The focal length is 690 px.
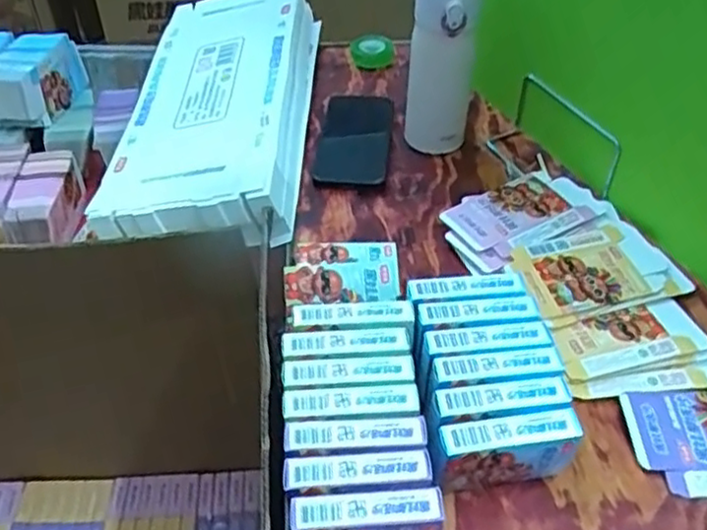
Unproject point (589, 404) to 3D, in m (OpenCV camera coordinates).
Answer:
(0.185, 0.109, 0.544)

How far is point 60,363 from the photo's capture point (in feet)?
2.694

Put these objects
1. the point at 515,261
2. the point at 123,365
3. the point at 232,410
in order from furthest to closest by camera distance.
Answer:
the point at 232,410, the point at 123,365, the point at 515,261

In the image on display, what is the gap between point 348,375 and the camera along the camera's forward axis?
1.586 feet

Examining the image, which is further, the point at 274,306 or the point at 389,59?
the point at 389,59

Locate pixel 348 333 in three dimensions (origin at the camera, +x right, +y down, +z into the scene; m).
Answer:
(-0.004, 0.050, 0.510)

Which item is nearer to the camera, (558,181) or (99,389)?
(558,181)

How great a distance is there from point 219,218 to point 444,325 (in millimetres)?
253

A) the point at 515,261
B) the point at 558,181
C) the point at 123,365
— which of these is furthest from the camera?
the point at 123,365

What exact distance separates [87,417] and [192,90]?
46.3 centimetres

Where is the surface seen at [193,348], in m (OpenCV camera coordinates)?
(-0.189, 0.098, 0.817)

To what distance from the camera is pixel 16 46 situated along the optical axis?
34.58 inches

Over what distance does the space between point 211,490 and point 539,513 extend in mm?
669

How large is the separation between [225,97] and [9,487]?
2.262ft

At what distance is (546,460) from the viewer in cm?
47.1

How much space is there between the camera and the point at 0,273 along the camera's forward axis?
2.160 feet

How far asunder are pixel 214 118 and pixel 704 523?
1.922 feet

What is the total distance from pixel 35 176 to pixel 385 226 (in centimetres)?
45.1

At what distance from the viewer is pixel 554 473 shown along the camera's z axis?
1.642 feet

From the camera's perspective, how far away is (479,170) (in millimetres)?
735

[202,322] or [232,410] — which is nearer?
[202,322]

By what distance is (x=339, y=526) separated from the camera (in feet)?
1.346

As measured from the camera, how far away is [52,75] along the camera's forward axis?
883 millimetres
